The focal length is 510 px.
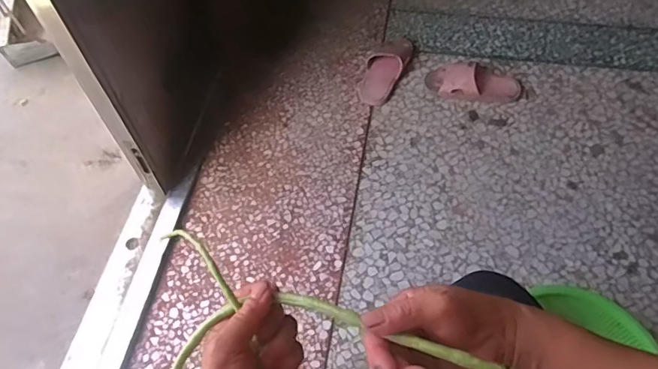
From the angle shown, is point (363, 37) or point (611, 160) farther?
point (363, 37)

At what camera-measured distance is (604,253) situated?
36.83 inches

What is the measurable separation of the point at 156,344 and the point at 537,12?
1170 millimetres

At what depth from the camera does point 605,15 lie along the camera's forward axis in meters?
1.26

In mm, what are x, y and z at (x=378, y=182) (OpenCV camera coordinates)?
(101, -4, 1046)

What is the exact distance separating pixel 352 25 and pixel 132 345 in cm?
89.2

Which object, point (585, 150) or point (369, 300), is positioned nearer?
point (369, 300)

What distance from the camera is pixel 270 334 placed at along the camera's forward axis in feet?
1.32

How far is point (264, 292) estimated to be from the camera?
400mm

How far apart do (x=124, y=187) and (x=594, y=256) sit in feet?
3.10

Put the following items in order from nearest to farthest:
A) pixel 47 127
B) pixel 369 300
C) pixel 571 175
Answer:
pixel 369 300
pixel 571 175
pixel 47 127

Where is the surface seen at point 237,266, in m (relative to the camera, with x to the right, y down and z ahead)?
(-0.173, 0.156, 0.962)

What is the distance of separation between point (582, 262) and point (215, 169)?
29.25 inches

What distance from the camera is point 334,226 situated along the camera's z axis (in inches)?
39.17

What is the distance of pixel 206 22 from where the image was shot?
1096 mm

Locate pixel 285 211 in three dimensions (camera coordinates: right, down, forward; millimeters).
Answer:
(-87, 55, 1020)

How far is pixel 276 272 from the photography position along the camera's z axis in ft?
3.13

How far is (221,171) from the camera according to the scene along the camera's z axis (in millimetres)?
1080

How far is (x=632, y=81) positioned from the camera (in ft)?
3.76

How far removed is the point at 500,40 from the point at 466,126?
288mm

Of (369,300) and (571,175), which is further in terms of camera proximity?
(571,175)

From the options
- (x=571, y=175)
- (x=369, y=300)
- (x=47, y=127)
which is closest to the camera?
(x=369, y=300)

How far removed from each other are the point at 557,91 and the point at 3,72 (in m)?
1.37
